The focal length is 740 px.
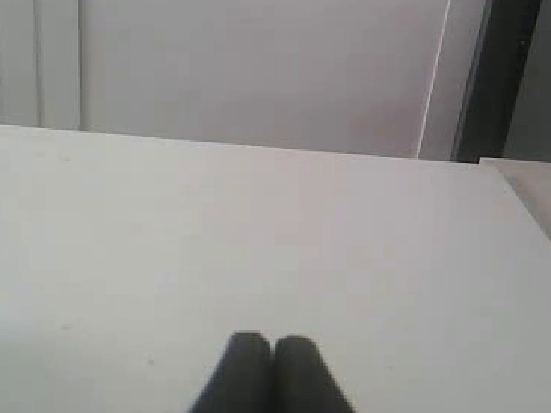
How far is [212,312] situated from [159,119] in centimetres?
39.3

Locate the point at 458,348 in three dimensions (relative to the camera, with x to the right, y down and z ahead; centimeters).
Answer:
(10.8, 8.4, 44.2)

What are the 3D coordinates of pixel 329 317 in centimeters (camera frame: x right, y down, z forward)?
(3.4, 6.9, 46.1)

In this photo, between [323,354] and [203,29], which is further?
[203,29]

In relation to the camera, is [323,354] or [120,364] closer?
[323,354]

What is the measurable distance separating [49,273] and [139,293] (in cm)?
6.5

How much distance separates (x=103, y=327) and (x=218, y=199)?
18.4 cm

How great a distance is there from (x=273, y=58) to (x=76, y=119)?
226mm

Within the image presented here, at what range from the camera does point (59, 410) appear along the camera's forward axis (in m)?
0.38

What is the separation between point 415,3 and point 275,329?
43.0 cm

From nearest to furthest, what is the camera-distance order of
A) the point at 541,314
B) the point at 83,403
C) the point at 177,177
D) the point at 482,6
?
the point at 83,403 < the point at 541,314 < the point at 177,177 < the point at 482,6

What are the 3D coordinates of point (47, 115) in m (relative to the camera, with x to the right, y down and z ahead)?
(-0.247, -0.099, 0.804)

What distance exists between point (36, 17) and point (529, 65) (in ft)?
1.66

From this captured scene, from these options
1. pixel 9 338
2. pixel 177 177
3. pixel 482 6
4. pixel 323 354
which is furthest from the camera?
pixel 482 6

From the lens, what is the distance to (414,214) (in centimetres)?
59.2

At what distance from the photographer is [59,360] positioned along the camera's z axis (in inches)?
16.16

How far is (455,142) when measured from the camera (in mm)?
807

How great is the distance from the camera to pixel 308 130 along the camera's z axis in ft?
2.66

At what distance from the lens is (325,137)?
814 millimetres

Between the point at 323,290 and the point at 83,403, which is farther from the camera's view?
the point at 323,290

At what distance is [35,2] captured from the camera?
750 millimetres

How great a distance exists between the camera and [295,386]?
104 millimetres

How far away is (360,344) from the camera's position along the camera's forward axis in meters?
0.44
